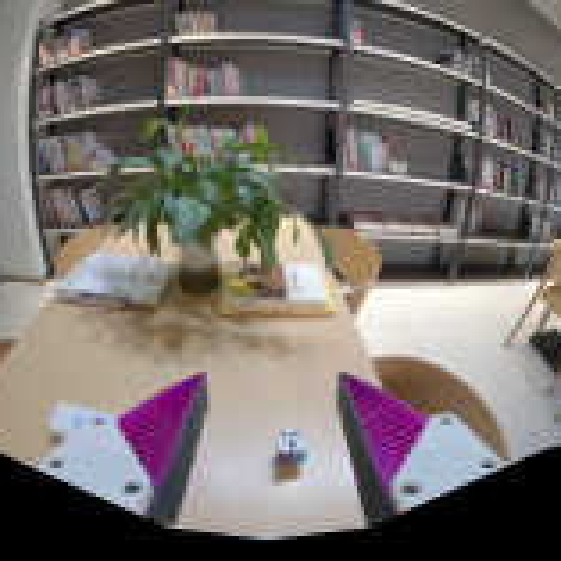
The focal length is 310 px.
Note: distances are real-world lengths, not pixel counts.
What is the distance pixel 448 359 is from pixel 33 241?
289.5cm

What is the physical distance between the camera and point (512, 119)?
1.861m

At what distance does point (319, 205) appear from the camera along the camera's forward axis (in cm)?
223.9

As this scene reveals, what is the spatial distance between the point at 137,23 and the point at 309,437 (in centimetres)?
243.2

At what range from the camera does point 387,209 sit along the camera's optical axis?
2.302m

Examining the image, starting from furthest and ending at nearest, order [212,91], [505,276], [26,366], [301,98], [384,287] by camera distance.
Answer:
[505,276] → [384,287] → [301,98] → [212,91] → [26,366]

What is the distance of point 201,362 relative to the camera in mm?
487

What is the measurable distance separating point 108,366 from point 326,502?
1.276 ft

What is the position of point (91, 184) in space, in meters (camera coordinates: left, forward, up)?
(1.439, 1.980, 0.711)

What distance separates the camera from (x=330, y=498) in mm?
297

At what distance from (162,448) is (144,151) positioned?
2246mm

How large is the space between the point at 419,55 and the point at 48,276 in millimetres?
3335

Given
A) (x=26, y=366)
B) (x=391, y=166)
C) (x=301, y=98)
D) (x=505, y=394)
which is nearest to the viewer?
(x=26, y=366)

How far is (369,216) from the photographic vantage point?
2184 millimetres

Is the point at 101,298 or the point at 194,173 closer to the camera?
the point at 194,173

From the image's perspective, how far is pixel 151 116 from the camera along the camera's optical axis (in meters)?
1.794

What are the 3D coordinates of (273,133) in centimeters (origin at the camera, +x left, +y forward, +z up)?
(4.3, 196.2, 99.1)

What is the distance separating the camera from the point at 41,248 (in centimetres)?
188.0

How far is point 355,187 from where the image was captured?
2197 mm

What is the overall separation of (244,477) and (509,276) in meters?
3.074

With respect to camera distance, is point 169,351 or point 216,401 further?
point 169,351

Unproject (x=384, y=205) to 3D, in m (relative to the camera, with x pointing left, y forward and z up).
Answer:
(-0.808, 2.284, 0.569)

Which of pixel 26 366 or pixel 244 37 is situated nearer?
pixel 26 366
